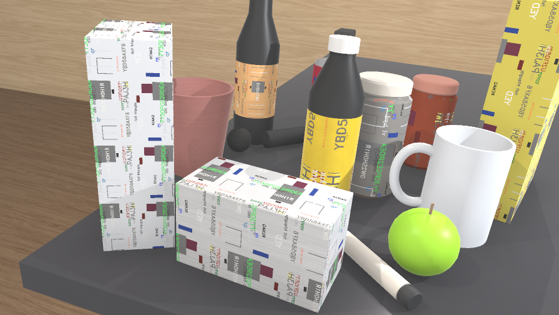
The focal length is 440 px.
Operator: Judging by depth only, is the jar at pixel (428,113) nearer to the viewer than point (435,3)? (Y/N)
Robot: Y
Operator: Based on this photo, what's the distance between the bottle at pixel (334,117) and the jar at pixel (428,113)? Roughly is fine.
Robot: 0.20 meters
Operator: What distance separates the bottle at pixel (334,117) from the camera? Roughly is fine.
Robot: 0.43 meters
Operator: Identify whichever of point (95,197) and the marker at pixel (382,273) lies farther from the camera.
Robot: point (95,197)
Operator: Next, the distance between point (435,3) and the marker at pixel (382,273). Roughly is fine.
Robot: 2.56 meters
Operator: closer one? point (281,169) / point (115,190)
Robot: point (115,190)
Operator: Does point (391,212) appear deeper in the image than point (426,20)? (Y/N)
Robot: N
